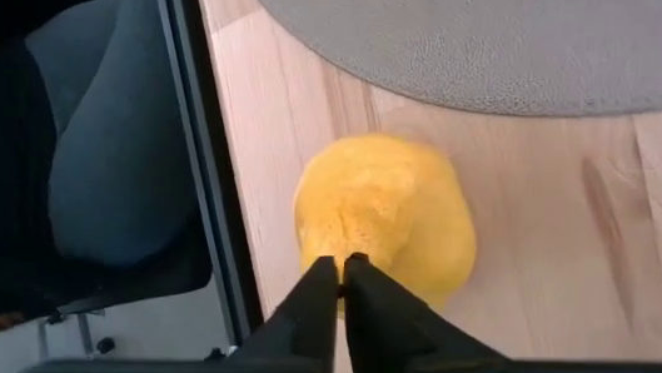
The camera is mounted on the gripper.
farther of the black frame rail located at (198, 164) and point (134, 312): point (134, 312)
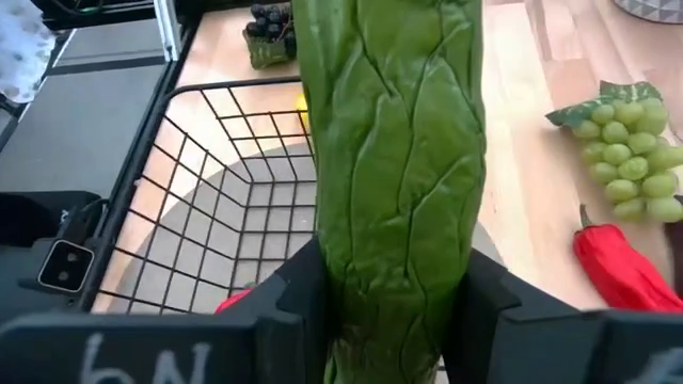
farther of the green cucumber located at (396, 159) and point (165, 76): point (165, 76)
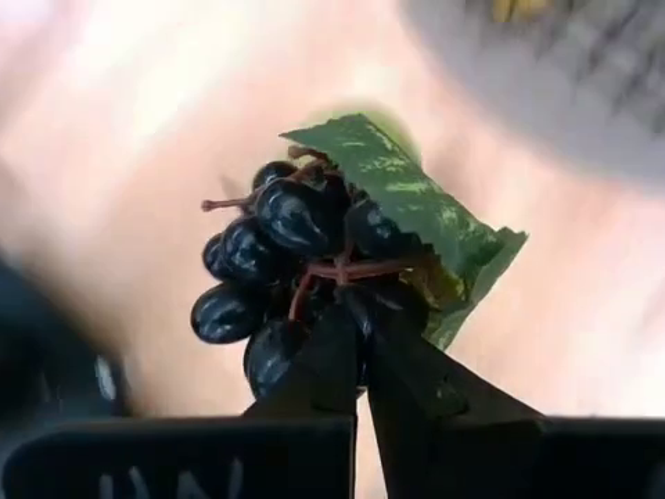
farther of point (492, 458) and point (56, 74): point (56, 74)
